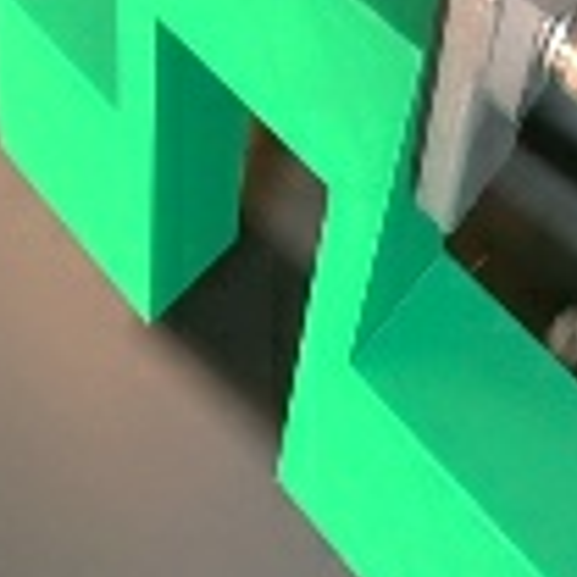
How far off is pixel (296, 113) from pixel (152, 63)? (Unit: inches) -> 1.4 in
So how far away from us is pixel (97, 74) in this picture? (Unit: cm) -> 16.9 cm
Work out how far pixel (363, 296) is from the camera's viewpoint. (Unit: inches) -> 5.3 in
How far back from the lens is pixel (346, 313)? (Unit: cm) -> 13.9 cm
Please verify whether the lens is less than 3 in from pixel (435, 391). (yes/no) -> no
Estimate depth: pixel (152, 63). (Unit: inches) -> 5.9 in
